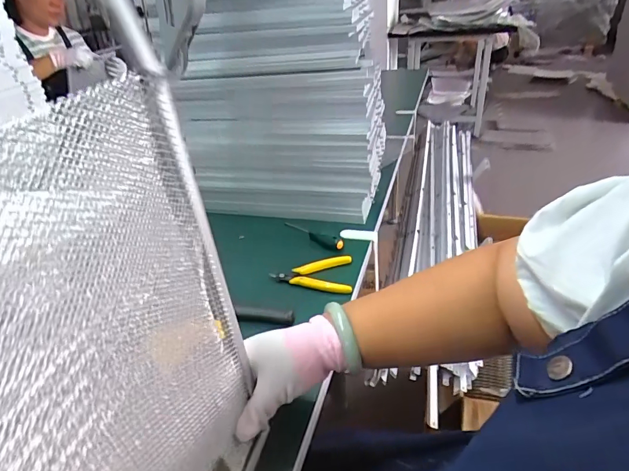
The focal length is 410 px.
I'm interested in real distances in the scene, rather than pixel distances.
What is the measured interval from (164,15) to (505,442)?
46.7cm

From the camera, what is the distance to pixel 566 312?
26.8 centimetres

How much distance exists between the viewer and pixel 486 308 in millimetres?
370

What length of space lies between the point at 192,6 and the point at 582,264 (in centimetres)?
39.4

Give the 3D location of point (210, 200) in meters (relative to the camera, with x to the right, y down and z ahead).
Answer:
(-0.198, -0.067, 0.778)

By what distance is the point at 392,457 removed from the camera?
0.46 m

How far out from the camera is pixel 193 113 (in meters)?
0.71

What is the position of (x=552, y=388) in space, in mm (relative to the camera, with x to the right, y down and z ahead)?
(125, 81, 215)

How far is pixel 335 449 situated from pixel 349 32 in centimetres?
55.4

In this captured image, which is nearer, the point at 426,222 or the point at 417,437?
the point at 417,437

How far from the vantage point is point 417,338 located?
0.39 metres

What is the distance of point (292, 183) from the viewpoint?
717mm

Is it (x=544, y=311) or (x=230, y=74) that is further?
(x=230, y=74)

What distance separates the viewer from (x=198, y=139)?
28.67 inches

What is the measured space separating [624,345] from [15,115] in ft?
3.86

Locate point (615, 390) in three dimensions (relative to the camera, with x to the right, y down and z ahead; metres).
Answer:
(0.139, 0.072, 0.188)

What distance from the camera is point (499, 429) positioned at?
226 mm

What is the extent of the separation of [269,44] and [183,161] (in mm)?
408

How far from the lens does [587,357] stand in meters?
0.21

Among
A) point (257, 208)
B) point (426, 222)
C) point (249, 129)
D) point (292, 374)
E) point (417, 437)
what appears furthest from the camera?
point (426, 222)

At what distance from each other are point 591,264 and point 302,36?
1.609ft

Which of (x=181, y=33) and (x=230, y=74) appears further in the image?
(x=230, y=74)

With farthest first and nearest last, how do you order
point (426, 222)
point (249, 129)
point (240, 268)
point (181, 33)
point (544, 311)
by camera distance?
1. point (426, 222)
2. point (249, 129)
3. point (240, 268)
4. point (181, 33)
5. point (544, 311)
